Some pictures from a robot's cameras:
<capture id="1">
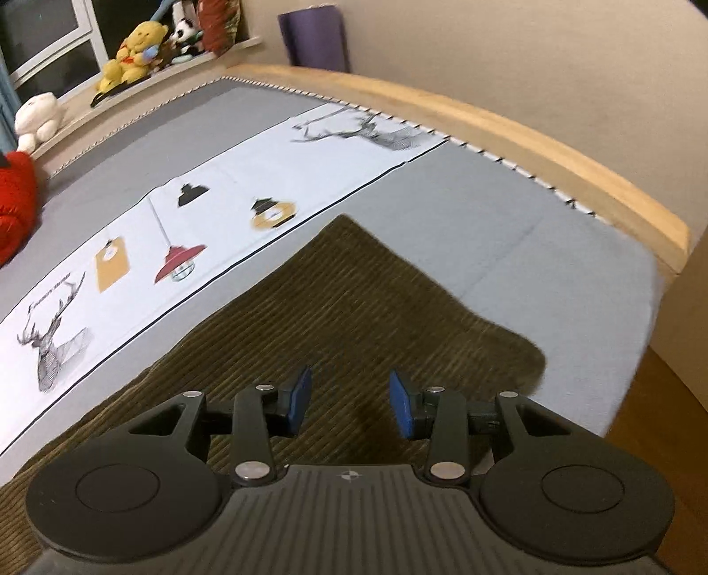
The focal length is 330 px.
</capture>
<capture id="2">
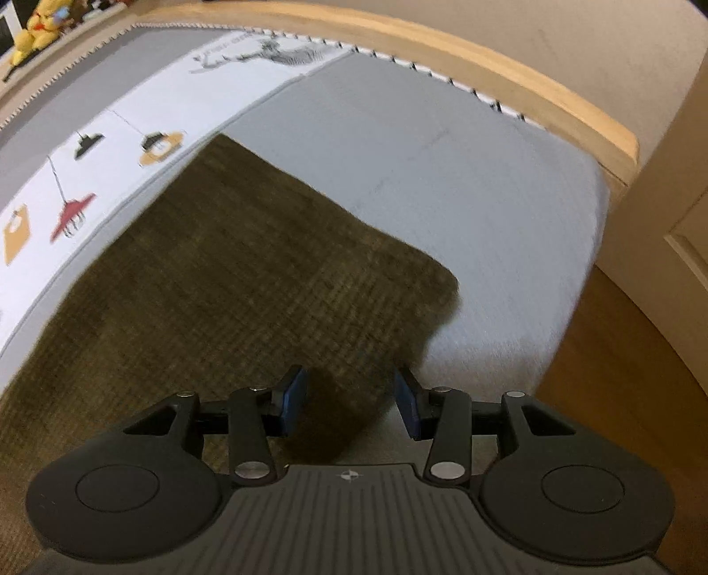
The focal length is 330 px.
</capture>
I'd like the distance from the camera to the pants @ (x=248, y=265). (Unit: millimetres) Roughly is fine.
212
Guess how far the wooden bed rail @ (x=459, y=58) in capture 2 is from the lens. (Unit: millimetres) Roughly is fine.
308
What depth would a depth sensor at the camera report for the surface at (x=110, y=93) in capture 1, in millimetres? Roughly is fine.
913
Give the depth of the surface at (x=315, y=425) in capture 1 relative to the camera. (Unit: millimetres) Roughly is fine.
223
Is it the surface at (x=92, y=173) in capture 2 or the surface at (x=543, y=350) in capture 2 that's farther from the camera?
surface at (x=92, y=173) in capture 2
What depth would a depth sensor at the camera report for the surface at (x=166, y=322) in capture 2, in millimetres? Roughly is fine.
198
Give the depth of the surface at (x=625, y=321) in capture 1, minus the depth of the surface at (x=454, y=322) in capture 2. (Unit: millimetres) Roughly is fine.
37
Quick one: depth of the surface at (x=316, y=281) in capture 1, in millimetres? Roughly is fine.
299
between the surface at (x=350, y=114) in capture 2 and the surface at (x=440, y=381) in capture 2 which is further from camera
surface at (x=350, y=114) in capture 2
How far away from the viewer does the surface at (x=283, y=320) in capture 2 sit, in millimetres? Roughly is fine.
196
